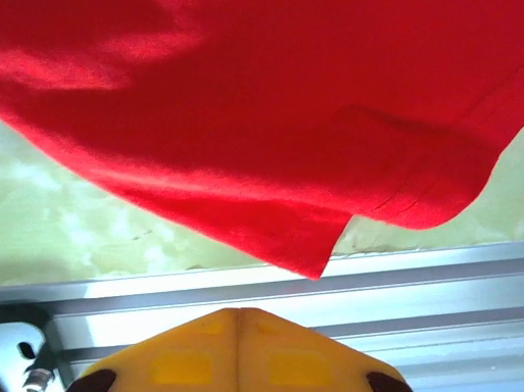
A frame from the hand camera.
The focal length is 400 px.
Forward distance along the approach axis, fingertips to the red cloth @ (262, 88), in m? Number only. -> 0.065
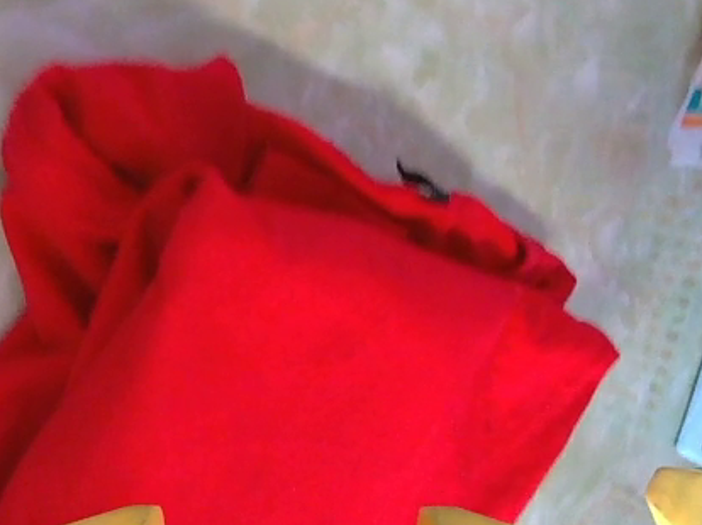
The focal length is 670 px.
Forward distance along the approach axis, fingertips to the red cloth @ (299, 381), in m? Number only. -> 0.078
